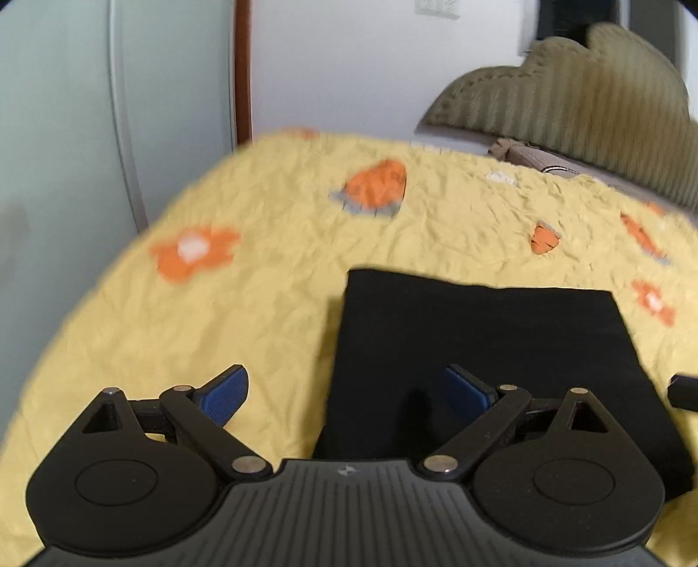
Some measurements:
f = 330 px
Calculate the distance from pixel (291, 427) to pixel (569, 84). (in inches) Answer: 61.6 inches or so.
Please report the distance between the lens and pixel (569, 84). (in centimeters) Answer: That's 92.9 centimeters.
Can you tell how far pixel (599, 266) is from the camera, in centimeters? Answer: It's roughly 34.3 centimeters from the lens.
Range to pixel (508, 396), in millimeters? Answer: 89 millimeters, roughly.
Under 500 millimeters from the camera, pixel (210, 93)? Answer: No
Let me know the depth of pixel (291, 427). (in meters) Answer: The camera is 0.178 meters from pixel (291, 427).
